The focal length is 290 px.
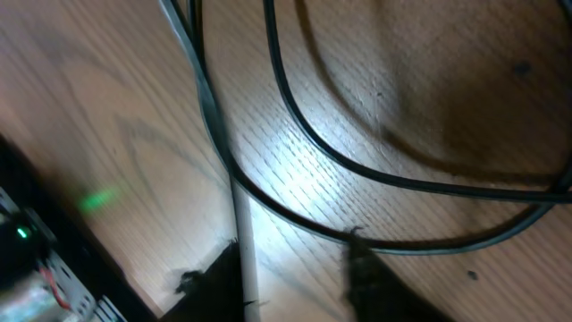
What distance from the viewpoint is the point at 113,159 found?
23.8 cm

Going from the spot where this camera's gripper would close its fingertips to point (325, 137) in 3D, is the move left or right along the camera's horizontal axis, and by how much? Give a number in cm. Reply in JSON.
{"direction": "right", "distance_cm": 2.1}

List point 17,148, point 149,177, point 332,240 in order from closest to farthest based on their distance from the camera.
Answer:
point 332,240, point 149,177, point 17,148

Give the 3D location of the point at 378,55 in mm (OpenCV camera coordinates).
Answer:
(40, -44, 121)

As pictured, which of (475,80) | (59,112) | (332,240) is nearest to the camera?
(475,80)

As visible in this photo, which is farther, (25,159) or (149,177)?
(25,159)

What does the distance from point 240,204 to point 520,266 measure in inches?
5.73

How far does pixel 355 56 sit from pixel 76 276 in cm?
32.9

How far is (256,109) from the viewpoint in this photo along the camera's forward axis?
0.518ft

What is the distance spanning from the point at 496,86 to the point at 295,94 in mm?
83

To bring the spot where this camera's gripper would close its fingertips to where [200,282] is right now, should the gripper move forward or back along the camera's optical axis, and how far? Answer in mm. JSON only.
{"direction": "back", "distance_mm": 23}

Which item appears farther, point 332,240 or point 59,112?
point 59,112

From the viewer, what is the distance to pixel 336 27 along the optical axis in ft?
0.412

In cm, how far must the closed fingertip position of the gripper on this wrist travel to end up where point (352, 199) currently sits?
6.7

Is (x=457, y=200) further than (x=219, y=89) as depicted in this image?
No

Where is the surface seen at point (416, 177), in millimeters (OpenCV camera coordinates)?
(60, 8, 131)

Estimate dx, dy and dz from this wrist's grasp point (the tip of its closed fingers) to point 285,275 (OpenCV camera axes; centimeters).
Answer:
(0.2, 4.1, 9.6)

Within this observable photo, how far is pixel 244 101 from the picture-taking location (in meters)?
0.160

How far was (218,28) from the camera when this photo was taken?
0.499ft

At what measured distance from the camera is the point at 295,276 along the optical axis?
18.7 cm

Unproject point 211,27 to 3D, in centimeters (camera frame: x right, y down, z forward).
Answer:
(-3.8, -7.1, 15.4)

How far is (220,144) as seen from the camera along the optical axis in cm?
17.9

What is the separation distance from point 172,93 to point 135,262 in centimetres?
18.6

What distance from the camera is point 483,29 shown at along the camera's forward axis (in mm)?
103

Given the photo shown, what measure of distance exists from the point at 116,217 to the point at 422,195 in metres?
0.259

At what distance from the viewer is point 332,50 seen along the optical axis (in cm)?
13.0
